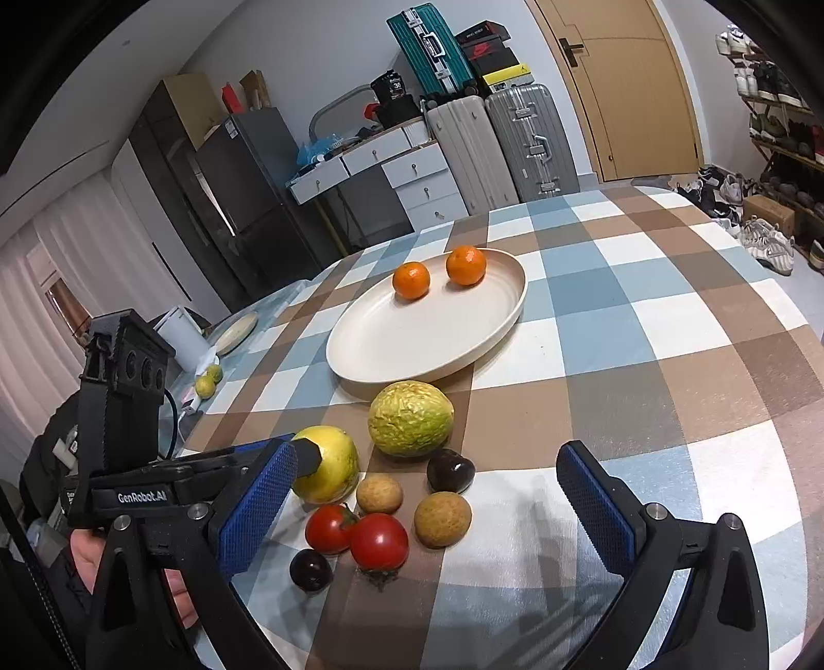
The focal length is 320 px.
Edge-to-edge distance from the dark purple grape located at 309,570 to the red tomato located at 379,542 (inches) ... 0.9
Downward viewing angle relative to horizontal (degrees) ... 31
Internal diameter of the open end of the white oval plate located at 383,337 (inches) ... 7.3
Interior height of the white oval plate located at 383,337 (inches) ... 0.9
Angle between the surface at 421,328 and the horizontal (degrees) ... 2
